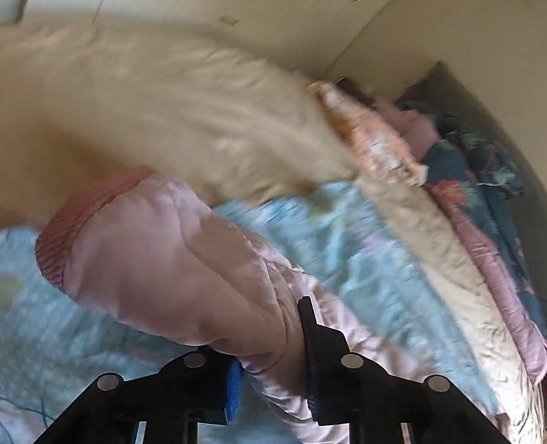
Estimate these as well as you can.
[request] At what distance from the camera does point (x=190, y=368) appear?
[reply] approx. 7.3 centimetres
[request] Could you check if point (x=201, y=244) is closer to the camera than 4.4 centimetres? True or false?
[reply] false
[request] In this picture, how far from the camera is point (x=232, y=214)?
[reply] approx. 28.7 centimetres
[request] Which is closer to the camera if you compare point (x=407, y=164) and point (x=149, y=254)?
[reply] point (x=149, y=254)
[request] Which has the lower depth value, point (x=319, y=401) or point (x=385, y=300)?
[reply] point (x=319, y=401)
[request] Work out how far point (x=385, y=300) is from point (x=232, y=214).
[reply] approx. 23.5 centimetres
